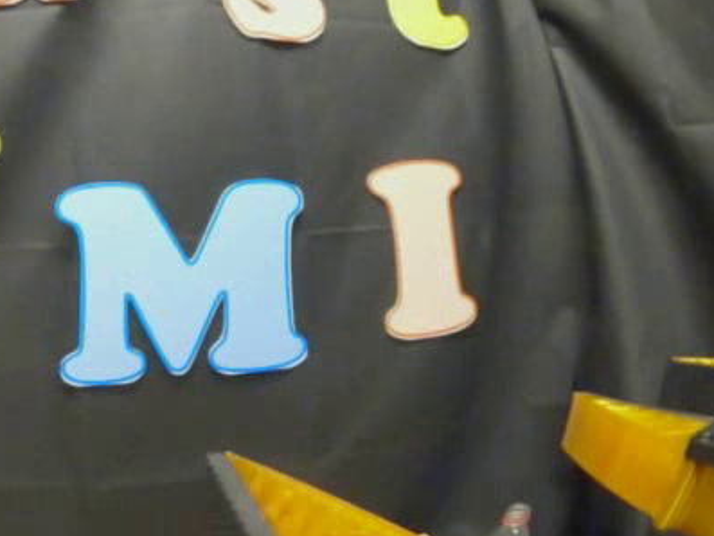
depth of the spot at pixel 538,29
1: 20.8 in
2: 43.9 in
2
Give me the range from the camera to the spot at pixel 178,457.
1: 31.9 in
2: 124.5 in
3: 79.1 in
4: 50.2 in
1
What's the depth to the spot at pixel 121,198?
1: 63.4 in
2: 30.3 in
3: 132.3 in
2
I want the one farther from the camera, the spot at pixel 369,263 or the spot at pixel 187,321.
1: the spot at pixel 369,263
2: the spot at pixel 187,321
1
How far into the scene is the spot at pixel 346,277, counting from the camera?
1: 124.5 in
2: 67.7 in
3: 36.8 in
3
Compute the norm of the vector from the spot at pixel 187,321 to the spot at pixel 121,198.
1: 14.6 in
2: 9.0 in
2
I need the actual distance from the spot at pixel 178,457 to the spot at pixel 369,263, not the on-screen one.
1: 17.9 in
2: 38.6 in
1
